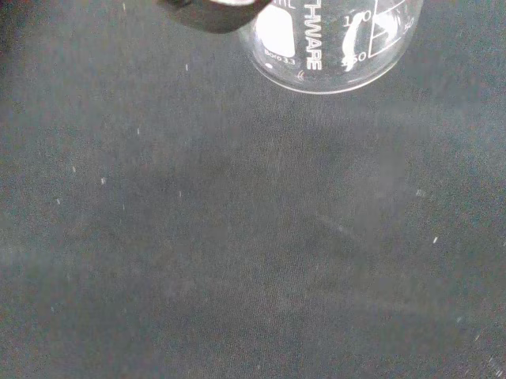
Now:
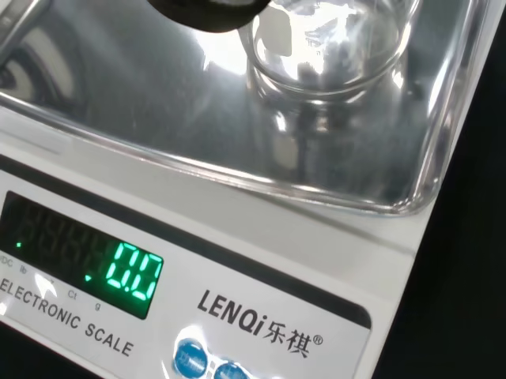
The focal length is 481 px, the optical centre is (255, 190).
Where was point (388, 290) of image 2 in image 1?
out of view
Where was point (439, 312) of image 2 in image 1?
out of view
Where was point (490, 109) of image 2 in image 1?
out of view
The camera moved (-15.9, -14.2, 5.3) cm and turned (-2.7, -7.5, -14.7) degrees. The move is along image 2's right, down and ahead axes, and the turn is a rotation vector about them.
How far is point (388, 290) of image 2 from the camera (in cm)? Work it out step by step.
Same point in image 1: out of view, so can't triangulate
Depth ≈ 15.9 cm
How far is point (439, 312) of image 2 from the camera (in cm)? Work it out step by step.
Same point in image 1: out of view, so can't triangulate
Depth ≈ 20.3 cm
